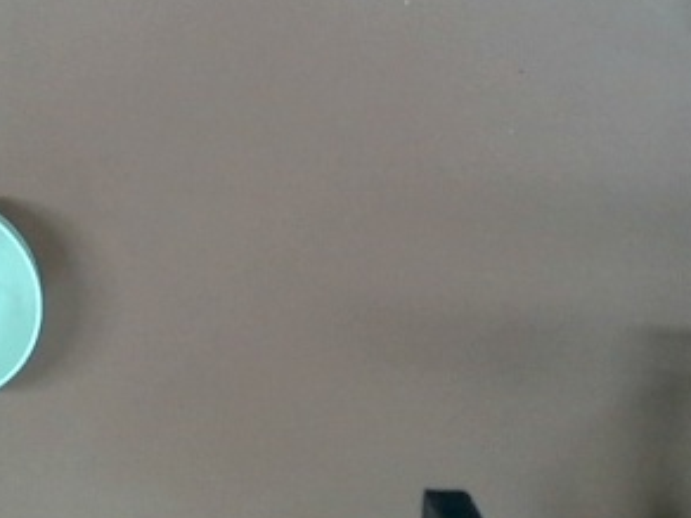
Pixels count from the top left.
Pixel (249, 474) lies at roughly 64.5 cm from the camera.
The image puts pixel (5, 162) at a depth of 55.6 cm.
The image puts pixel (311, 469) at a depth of 64.9 cm.
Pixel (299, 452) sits 64.4 cm from the camera.
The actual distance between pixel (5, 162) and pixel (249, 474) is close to 27.0 cm.
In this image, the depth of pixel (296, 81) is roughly 56.3 cm.
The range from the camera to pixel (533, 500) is 67.6 cm.
